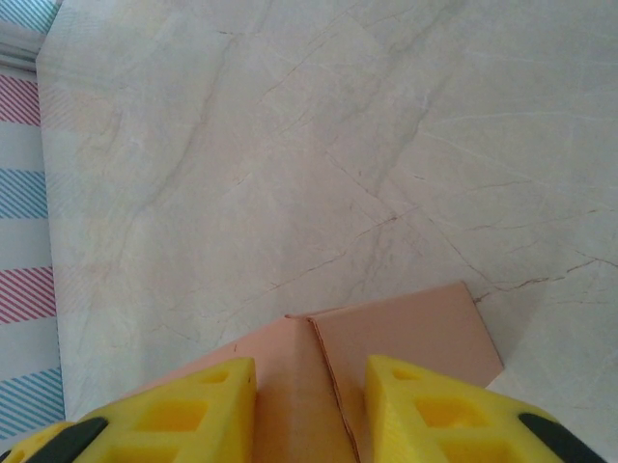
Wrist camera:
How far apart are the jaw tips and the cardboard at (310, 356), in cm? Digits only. 0.6
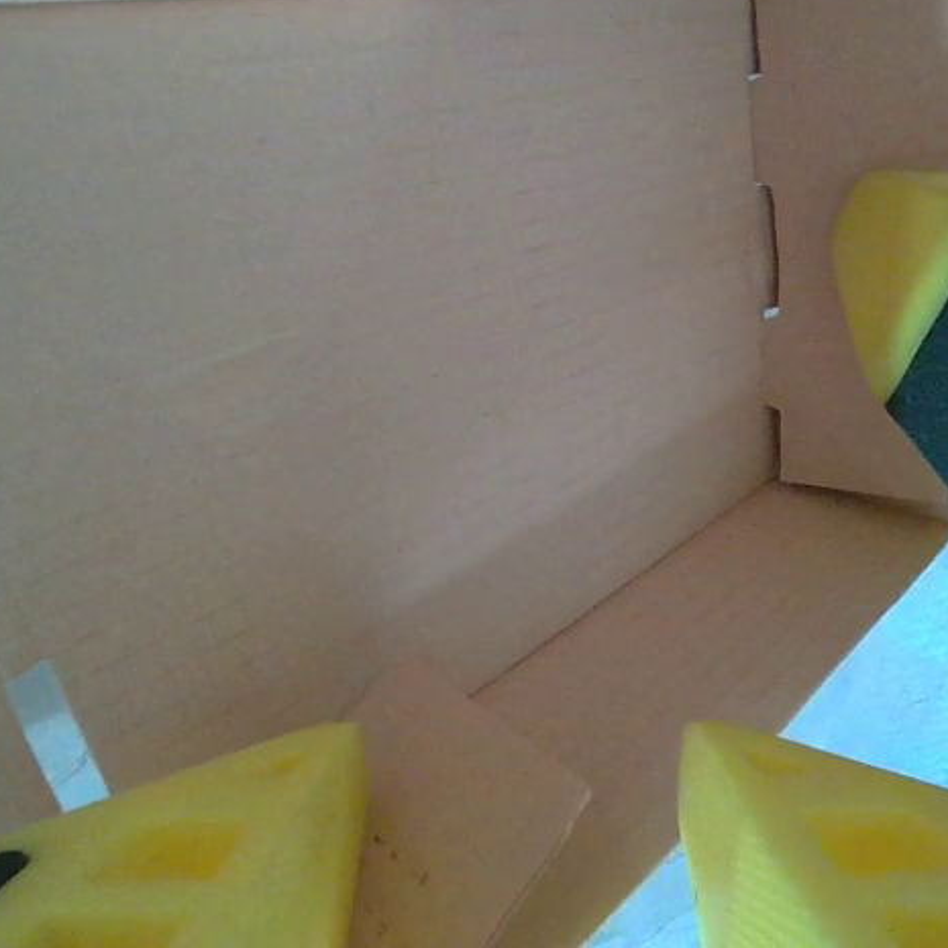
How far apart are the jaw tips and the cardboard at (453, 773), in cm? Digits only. 1.2
